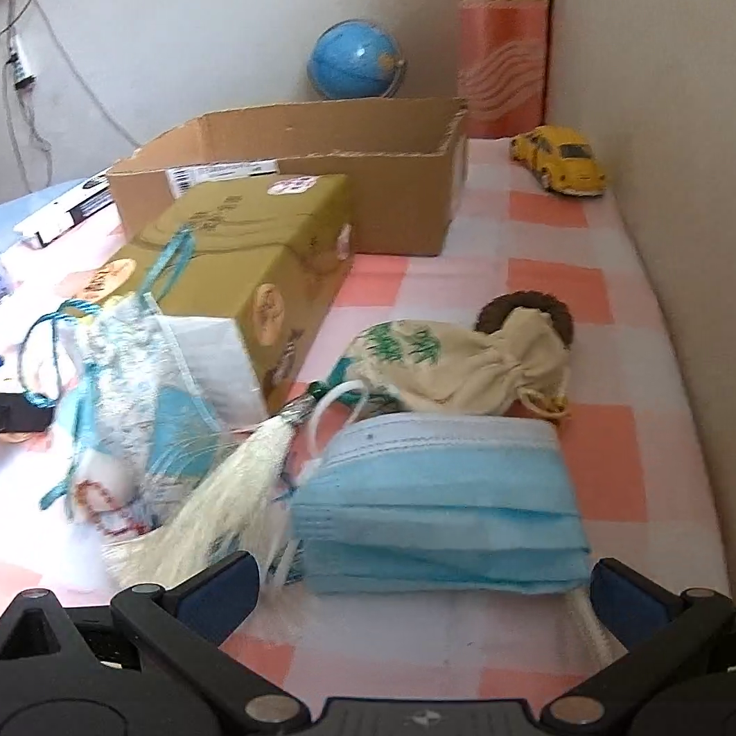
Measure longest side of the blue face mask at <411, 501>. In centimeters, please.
about 8.3cm

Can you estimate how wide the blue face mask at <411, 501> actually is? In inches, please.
about 2.0in

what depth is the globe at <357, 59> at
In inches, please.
about 33.7in

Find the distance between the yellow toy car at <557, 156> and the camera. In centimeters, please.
about 33.9cm

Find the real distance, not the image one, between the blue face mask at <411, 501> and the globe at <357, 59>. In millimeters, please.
about 1083mm

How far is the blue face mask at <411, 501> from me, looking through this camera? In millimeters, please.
about 143mm

